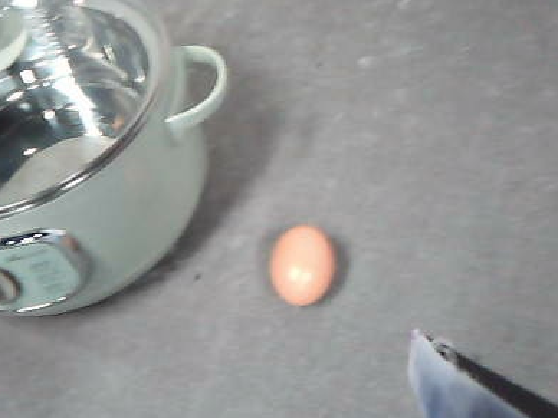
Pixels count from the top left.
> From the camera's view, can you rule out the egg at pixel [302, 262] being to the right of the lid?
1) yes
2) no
2)
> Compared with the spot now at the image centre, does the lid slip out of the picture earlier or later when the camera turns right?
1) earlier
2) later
1)
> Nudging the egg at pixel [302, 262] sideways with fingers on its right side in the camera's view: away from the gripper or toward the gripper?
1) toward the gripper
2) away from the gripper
1)
